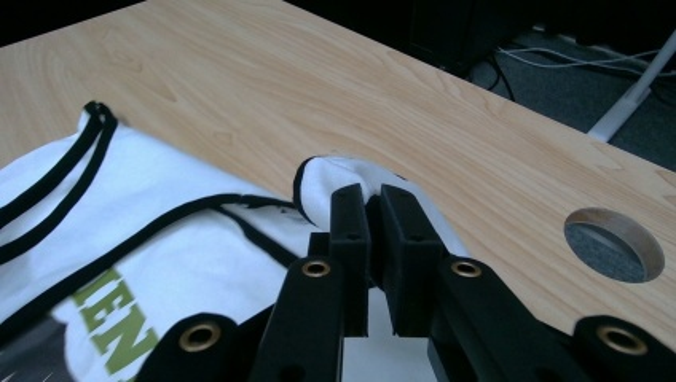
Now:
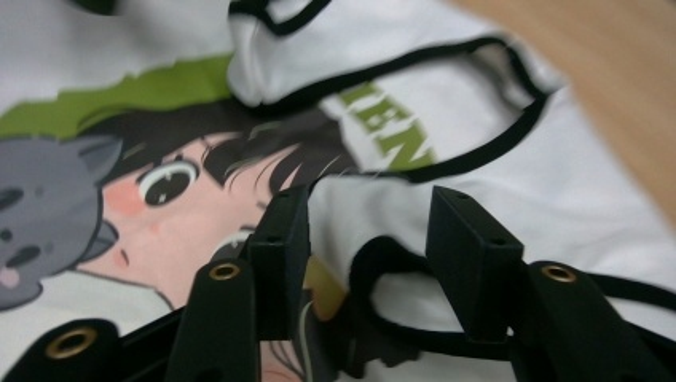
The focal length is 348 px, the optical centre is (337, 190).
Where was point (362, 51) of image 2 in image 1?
[105, 238]
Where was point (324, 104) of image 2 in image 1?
[58, 311]
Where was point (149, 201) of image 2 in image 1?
out of view
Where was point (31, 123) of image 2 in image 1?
out of view
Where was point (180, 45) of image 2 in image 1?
out of view
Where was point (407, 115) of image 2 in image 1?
[129, 300]
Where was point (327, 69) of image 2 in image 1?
[66, 270]
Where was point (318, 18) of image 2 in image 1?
[68, 216]
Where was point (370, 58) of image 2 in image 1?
[112, 243]
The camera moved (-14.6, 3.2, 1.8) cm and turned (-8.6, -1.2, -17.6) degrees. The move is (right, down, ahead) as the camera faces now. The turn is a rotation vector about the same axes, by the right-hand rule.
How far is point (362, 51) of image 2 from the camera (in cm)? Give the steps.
In image 1: (105, 238)
Lens distortion: small
Without the rotation = (105, 238) rotated by (8.6, 1.2, 17.6) degrees = (118, 115)
Shift in x = 118 − 362 = -244 px
Pixels from centre = 118 − 337 = -219 px
Depth = (focal length × move right − pixels from centre × move ahead) / shift = (348 × (-14.6) − (-219) × 1.8) / (-244) = (-5080.8 − (-394.2)) / (-244) = -4686.6 / (-244) = 19.2 cm
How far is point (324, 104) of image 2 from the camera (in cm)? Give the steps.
In image 1: (58, 311)
Lens distortion: small
Without the rotation = (58, 311) rotated by (8.6, 1.2, 17.6) degrees = (61, 170)
Shift in x = 61 − 324 = -263 px
Pixels from centre = 61 − 337 = -276 px
Depth = (focal length × move right − pixels from centre × move ahead) / shift = (348 × (-14.6) − (-276) × 1.8) / (-263) = (-5080.8 − (-496.8)) / (-263) = -4584 / (-263) = 17.4 cm
